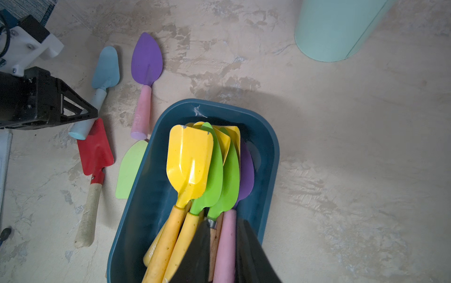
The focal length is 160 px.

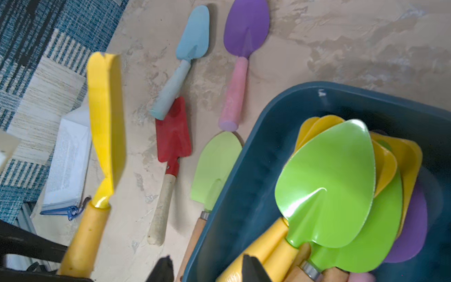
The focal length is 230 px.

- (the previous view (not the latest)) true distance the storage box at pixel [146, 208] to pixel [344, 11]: 34 cm
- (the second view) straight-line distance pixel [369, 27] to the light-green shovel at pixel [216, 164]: 23 cm
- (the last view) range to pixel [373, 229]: 19 cm
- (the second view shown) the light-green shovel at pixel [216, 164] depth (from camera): 31 cm
